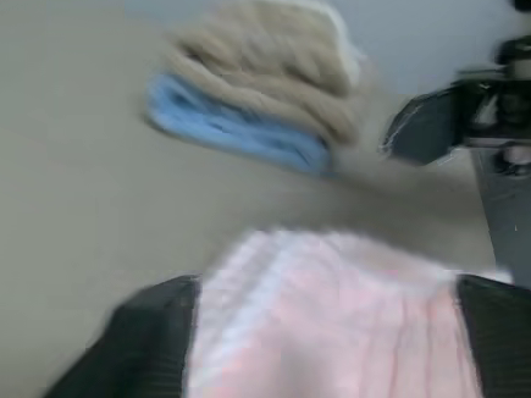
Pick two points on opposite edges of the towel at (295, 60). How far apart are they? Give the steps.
Actual span ≈ 14.7 cm
Opposite edges: (196, 22), (368, 89)
Span in pixels = √((368 − 196)² + (89 − 22)²) = 185 px
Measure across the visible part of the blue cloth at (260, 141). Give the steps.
Actual span ≈ 16.1 cm
Opposite edges: (147, 93), (329, 170)
Span in pixels = √((329 − 147)² + (170 − 93)²) = 198 px
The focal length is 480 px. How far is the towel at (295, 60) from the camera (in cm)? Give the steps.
Depth = focal length × actual span ÷ span in pixels = 480 × 14.7 ÷ 185 = 38.1 cm
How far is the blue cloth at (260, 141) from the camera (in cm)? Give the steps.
Depth = focal length × actual span ÷ span in pixels = 480 × 16.1 ÷ 198 = 39.0 cm
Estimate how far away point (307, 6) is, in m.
0.430
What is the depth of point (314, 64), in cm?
36.5
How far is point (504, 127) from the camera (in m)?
0.219
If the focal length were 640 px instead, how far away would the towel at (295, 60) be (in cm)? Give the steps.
Depth = focal length × actual span ÷ span in pixels = 640 × 14.7 ÷ 185 = 50.9 cm
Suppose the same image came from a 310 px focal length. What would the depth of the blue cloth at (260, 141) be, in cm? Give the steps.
Depth = focal length × actual span ÷ span in pixels = 310 × 16.1 ÷ 198 = 25.2 cm
